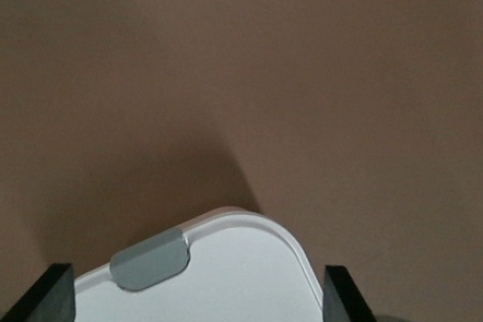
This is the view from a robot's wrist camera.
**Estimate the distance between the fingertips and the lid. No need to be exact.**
0.21m

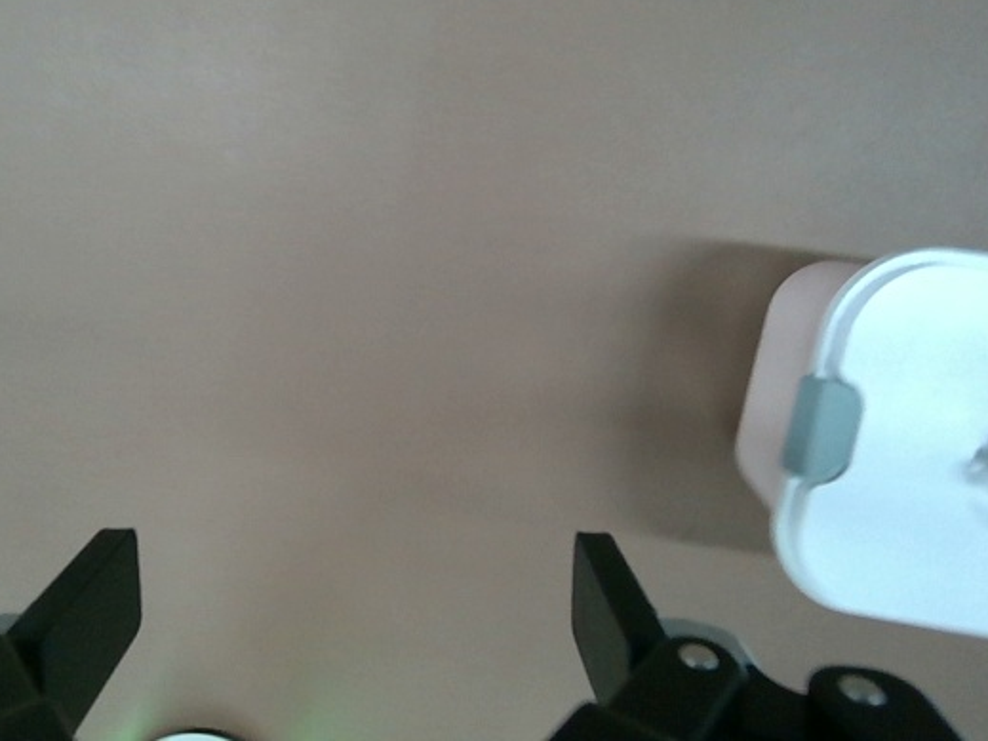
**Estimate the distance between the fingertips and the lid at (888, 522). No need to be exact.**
0.44m

